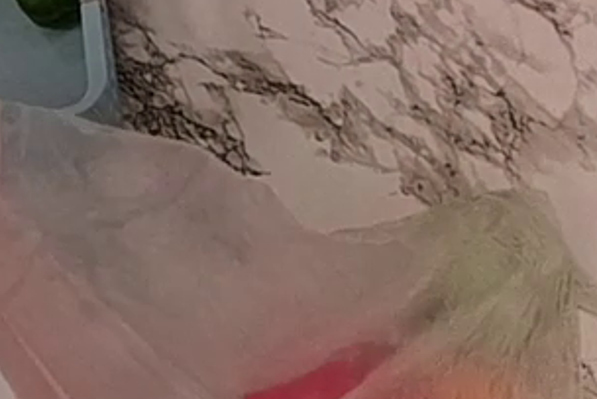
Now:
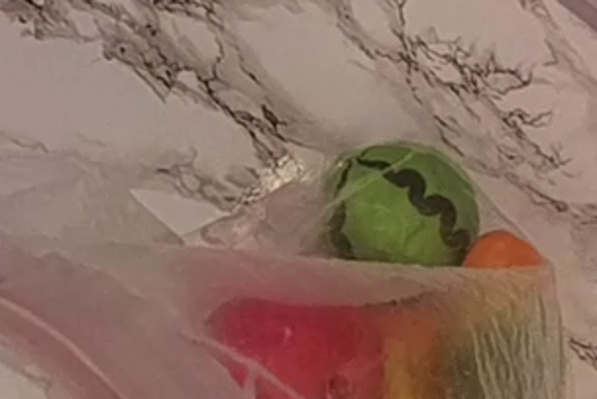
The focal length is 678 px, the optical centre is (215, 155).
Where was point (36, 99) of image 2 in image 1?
[327, 224]
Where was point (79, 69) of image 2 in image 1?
[375, 200]
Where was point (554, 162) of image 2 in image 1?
out of view
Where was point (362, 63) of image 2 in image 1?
out of view
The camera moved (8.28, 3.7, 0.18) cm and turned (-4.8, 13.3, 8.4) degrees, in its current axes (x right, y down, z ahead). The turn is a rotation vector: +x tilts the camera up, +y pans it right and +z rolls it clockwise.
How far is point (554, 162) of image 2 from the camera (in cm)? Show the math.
In image 1: out of view, so can't triangulate
Depth ≈ 38.4 cm
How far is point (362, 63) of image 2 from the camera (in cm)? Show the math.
In image 1: out of view, so can't triangulate
Depth ≈ 39.6 cm
